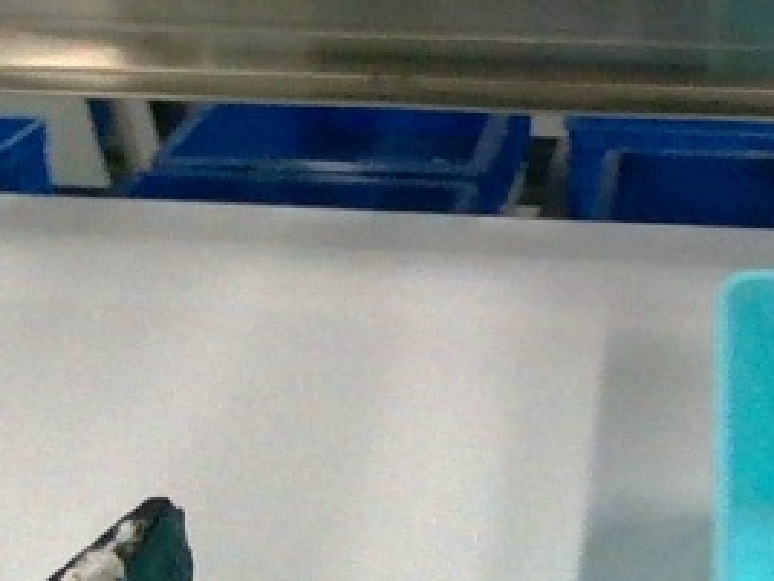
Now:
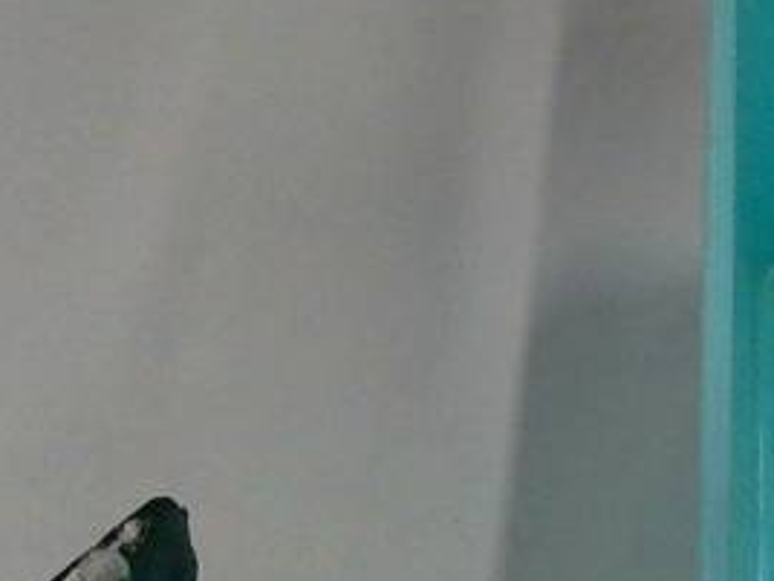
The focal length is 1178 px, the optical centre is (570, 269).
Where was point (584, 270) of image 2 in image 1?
[633, 511]
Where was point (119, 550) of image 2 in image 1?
on the gripper
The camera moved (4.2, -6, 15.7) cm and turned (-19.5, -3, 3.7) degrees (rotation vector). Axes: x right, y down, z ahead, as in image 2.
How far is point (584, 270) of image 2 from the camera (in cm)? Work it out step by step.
In image 1: (633, 511)
Lens distortion: small
Corrected for the turn = (633, 511) rotated by (19.5, 3, -3.7) degrees = (697, 99)
Parallax in y = 99 - 270 = -171 px
Pixels from centre = 99 - 269 = -170 px
Depth = (focal length · move down - pixels from centre · move ahead) / parallax = (1178 · (-6) - (-170) · 15.7) / (-171) = (-7068 - (-2669)) / (-171) = -4399 / (-171) = 25.7 cm
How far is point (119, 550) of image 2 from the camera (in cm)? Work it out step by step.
In image 1: it moves with the camera, so can't triangulate
Estimated depth ≈ 8.9 cm
